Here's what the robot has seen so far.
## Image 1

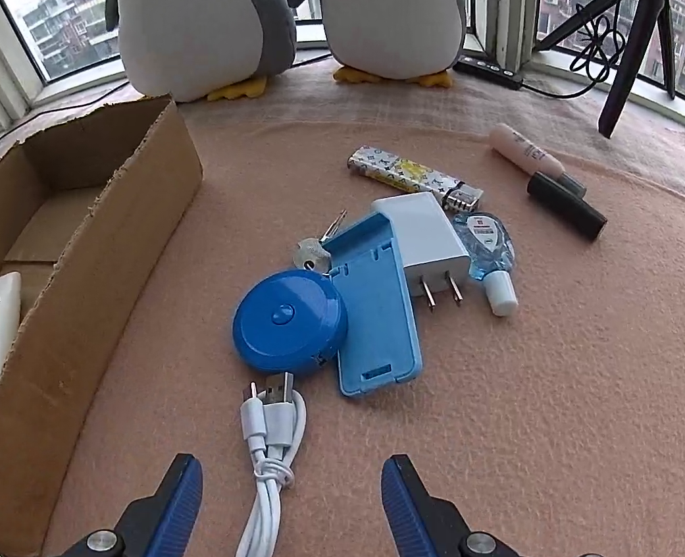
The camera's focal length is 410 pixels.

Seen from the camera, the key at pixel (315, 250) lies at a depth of 199 millimeters.
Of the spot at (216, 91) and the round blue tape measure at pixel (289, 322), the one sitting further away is the spot at (216, 91).
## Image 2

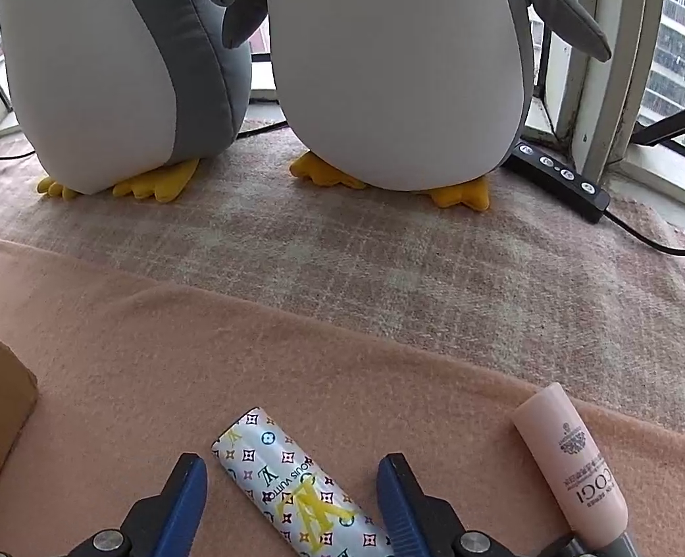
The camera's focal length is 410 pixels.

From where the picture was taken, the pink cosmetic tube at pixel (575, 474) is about 95 millimeters away.
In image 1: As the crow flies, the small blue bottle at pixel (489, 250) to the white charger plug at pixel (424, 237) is 32 millimeters.
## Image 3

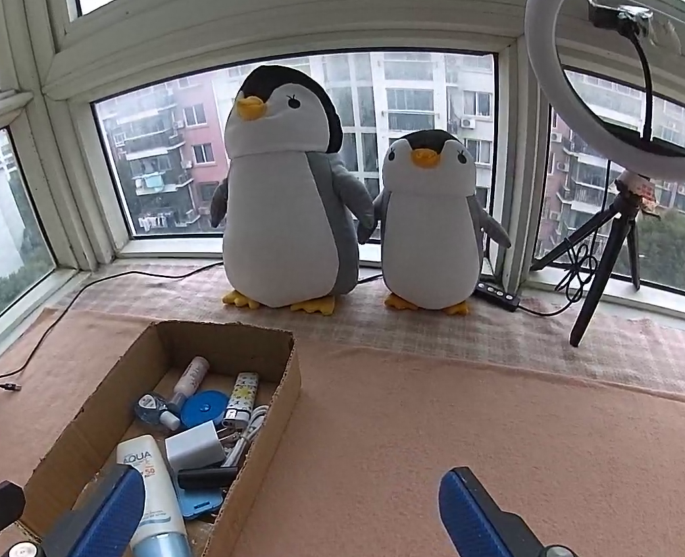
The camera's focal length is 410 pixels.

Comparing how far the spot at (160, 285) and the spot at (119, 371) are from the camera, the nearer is the spot at (119, 371).
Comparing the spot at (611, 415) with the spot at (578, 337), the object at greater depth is the spot at (578, 337).
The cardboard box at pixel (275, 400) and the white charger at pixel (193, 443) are 78 millimeters apart.
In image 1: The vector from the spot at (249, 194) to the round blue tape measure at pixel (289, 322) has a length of 111 millimeters.
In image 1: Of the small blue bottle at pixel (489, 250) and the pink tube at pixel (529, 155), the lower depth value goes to the small blue bottle.
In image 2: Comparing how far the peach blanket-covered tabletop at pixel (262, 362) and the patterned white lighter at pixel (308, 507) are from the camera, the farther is the peach blanket-covered tabletop.
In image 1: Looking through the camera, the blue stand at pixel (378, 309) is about 163 millimeters away.
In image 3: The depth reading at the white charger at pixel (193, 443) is 294 millimeters.
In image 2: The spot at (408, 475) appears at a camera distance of 99 millimeters.
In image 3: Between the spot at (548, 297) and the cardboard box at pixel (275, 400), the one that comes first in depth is the cardboard box at pixel (275, 400).
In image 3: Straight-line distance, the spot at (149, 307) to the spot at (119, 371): 215 millimeters.
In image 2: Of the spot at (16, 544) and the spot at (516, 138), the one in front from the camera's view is the spot at (16, 544).
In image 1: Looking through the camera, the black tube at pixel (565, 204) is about 210 millimeters away.
